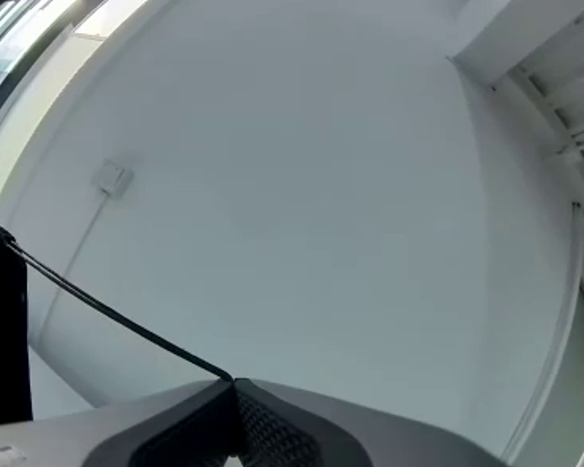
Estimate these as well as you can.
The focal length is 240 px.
Given 40 centimetres, is pixel (362, 402) nearer the camera than that? Reply YES or NO.
NO

What's the z-distance of pixel (175, 262) from the camera? Use cm. Don't use digits.
fifty-four centimetres

When you look at this photo, can you tell me which of the two, pixel (96, 364) or pixel (434, 229), is positioned farther away from the camera that took it?
pixel (434, 229)

How far from the camera would you say pixel (108, 159) is? Use cm. Don't use digits.
fifty-three centimetres

Tell me how far it is between pixel (108, 159) and pixel (434, 229). Use cm. Don't use digits.
ninety-seven centimetres

Work out how far pixel (80, 378) is from the camera's viewpoint. Use cm. Don't use digits.
forty-one centimetres

So how far away from us is pixel (372, 366) in this picture? Use cm. Don't use digits.
sixty-two centimetres

